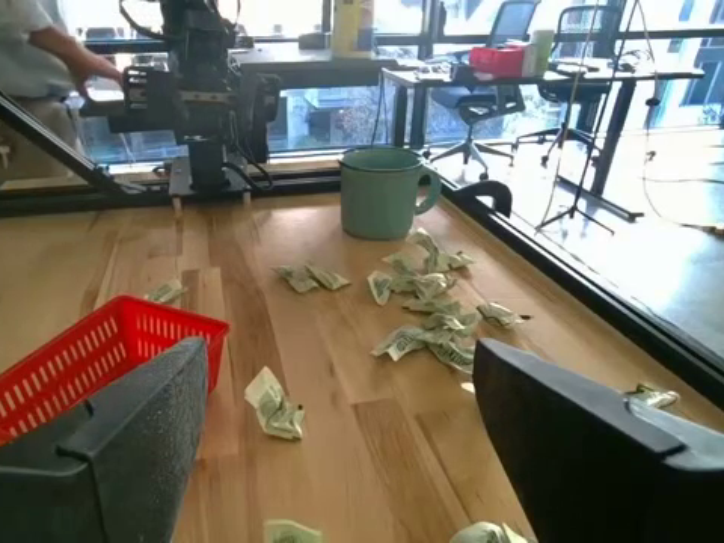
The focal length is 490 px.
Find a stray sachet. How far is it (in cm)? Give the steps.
Position in the image: (281, 415)
Edge pixels: (251, 382), (299, 438)
Size in pixels = √((299 − 251)² + (438 − 382)²) = 74 px
True size ≈ 5.4 cm
Distance = focal length × true size ÷ size in pixels = 490 × 5.4 ÷ 74 = 35.8 cm
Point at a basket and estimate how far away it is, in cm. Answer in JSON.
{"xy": [133, 326], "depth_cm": 41.8}
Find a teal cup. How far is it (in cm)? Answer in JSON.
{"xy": [380, 171], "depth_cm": 60.1}
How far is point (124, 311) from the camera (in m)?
0.416
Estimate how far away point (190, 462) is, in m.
0.096
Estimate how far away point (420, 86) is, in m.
2.453
